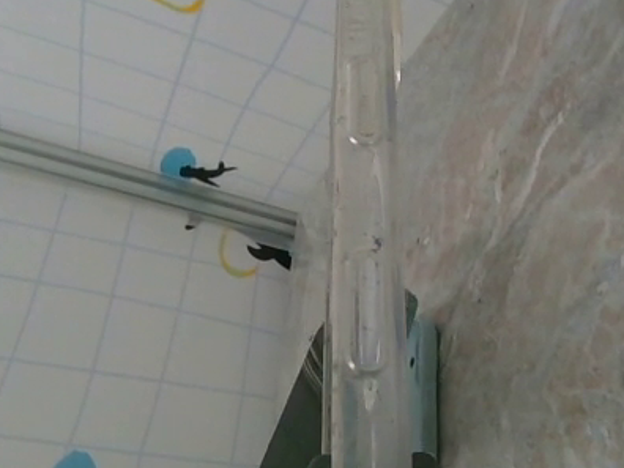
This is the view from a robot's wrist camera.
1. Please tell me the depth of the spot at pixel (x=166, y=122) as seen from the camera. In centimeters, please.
That's 72.6 cm.
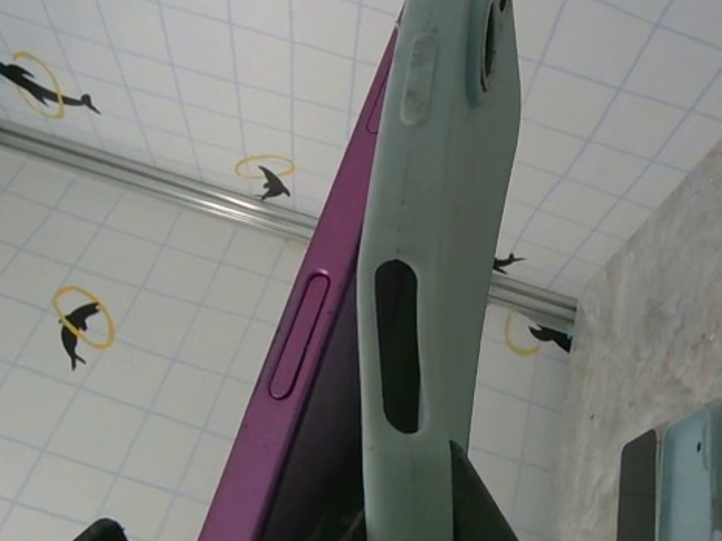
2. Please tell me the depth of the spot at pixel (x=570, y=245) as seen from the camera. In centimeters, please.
That's 79.9 cm.
